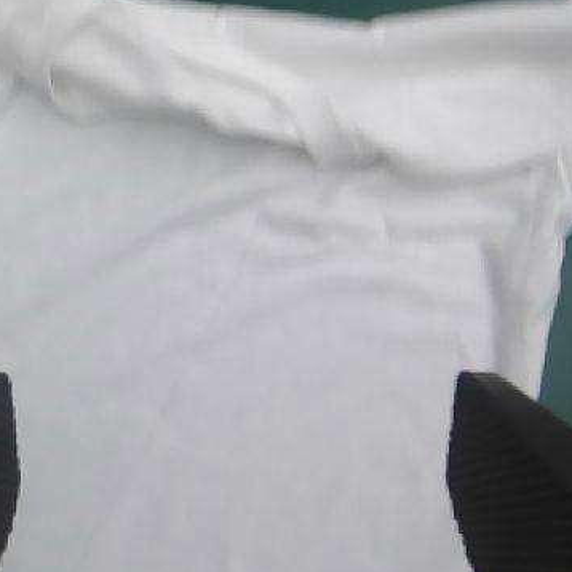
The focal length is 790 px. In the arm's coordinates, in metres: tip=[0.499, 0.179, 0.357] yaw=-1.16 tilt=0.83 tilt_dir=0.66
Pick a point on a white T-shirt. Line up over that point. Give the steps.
White T-shirt: at (232, 235)
Where the gripper would land: (368, 540)
Error right in the image ≈ -0.061 m
Error up in the image ≈ 0.152 m
Image right, in the arm's axes = (cos(yaw), sin(yaw)) = (cos(-1.16), sin(-1.16)) = (0.399, -0.917)
Image up, in the arm's axes = (-sin(yaw), cos(yaw)) = (0.917, 0.399)
Move = error right · image right + error up · image up = -0.061 · (0.399, -0.917) + 0.152 · (0.917, 0.399) = (0.115, 0.117) m
Goal = tip + move = (0.499, 0.179) + (0.115, 0.117) = (0.614, 0.296) m
Distance to move = √(0.115² + 0.117²) = 0.164 m
Lined up before the move (within 0.02 m)? 0.164 ≥ 0.02, so no
